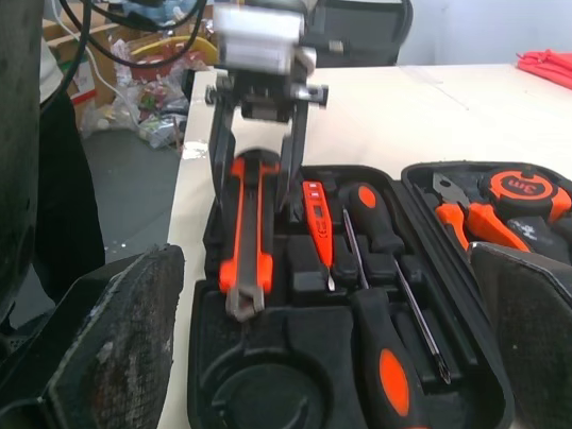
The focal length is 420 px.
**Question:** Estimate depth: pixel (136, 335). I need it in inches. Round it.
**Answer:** 3 inches.

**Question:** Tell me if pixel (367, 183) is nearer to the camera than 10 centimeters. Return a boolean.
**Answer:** false

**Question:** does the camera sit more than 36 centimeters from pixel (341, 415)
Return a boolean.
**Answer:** false

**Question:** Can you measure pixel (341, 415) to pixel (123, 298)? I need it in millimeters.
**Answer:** The distance is about 135 millimeters.

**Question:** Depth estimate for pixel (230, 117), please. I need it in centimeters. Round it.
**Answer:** It's roughly 28 centimeters from the lens.

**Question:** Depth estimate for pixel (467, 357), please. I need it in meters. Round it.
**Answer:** The depth is 0.20 meters.

